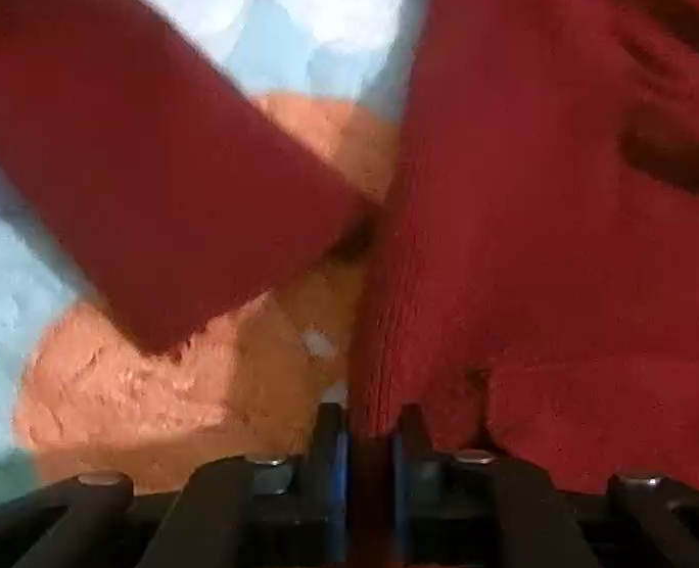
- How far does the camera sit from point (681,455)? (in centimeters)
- It's 17.1 centimeters away.
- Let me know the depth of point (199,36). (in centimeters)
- Close to 20.7 centimeters.
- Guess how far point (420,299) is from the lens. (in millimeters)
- I'd say 170 millimeters.
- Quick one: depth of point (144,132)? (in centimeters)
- Point (144,132) sits about 18.0 centimeters away.
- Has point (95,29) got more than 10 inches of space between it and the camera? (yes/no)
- no
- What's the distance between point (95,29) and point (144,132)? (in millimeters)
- Estimated: 33 millimeters.
